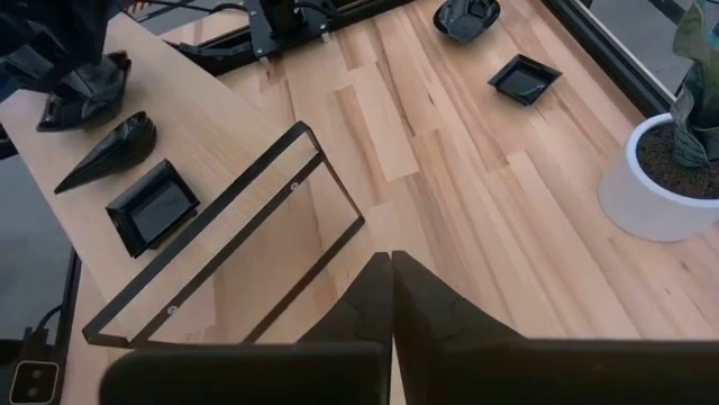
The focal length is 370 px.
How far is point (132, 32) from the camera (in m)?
0.443
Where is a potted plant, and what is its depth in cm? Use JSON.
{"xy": [660, 180], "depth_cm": 29.7}
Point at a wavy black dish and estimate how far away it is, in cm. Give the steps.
Pixel: (71, 113)
Endpoints: (46, 131), (129, 72)
Size in pixels = √((129 - 46)² + (131 - 72)²) = 102 px
Physical size ≈ 9.7 cm
Depth = focal length × physical size / size in pixels = 370 × 9.7 / 102 = 35.2 cm
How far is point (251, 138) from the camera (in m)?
0.317
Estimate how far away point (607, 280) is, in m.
0.334
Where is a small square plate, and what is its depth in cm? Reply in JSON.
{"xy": [522, 80], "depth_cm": 45.2}
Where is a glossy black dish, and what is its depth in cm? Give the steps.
Pixel: (155, 206)
Endpoints: (120, 235), (185, 183)
Size in pixels = √((185 - 120)² + (235 - 183)²) = 83 px
Physical size ≈ 6.2 cm
Depth = focal length × physical size / size in pixels = 370 × 6.2 / 83 = 27.6 cm
